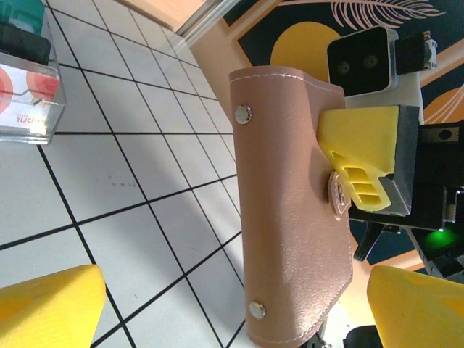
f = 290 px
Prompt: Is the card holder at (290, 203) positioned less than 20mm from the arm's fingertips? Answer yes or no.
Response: no

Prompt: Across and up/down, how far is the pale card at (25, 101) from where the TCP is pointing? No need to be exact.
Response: 182mm to the left; 20mm up

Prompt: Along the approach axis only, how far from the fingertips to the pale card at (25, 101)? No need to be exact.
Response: approximately 182mm

